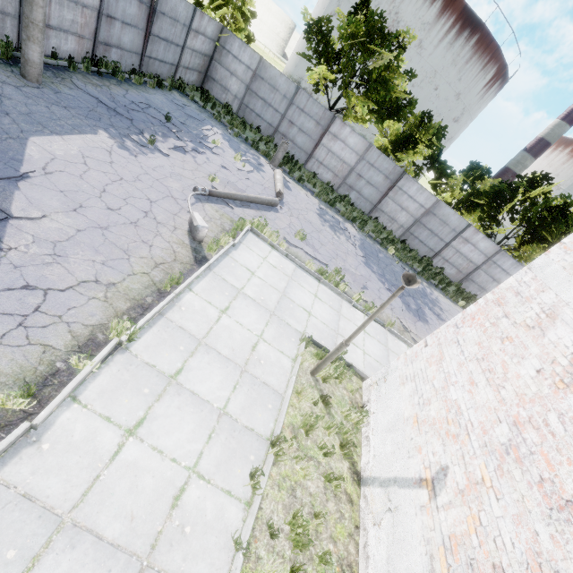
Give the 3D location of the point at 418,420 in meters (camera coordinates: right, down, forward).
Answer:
(2.38, 2.42, 5.17)

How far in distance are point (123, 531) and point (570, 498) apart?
4804mm

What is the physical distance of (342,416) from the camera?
6332 millimetres

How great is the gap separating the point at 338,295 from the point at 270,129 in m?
15.0

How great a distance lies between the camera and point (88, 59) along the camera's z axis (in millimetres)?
10984

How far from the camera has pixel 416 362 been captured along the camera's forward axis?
620 centimetres

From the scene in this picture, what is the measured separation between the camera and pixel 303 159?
794 inches

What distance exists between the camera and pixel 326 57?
62.1ft

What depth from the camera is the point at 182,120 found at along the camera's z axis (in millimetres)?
13375

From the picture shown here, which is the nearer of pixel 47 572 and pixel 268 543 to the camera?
pixel 47 572

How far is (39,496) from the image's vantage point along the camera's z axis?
312cm

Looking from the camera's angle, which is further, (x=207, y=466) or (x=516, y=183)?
(x=516, y=183)

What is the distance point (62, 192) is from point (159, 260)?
250 centimetres

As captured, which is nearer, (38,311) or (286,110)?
(38,311)

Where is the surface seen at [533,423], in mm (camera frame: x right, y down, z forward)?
(3079, 1715, 3576)

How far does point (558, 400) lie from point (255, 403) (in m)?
4.39

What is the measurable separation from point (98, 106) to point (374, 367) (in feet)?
40.9

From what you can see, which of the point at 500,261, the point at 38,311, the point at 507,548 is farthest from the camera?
the point at 500,261

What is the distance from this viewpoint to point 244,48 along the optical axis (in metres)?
17.9

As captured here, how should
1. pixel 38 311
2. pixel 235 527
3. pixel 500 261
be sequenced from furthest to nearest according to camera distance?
pixel 500 261
pixel 38 311
pixel 235 527

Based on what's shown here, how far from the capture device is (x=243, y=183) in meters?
12.3

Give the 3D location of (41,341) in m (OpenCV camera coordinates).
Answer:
(-3.53, 0.79, 4.12)

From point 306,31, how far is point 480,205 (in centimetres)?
1640
